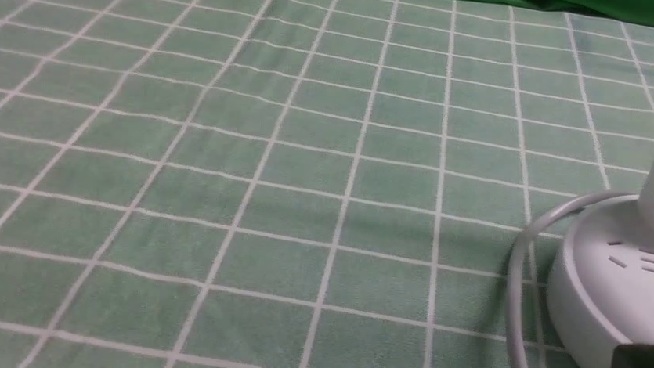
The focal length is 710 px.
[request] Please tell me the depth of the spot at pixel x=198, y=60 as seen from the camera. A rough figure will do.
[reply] It's roughly 49 centimeters from the lens.
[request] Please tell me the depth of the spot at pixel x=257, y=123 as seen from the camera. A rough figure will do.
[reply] It's roughly 43 centimeters from the lens.
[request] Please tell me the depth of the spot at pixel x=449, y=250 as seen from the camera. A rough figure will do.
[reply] It's roughly 34 centimeters from the lens.
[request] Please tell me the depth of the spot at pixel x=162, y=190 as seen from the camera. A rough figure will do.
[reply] It's roughly 37 centimeters from the lens.
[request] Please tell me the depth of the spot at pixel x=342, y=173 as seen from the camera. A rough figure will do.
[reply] It's roughly 39 centimeters from the lens.
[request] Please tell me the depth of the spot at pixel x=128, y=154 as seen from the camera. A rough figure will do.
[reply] It's roughly 39 centimeters from the lens.
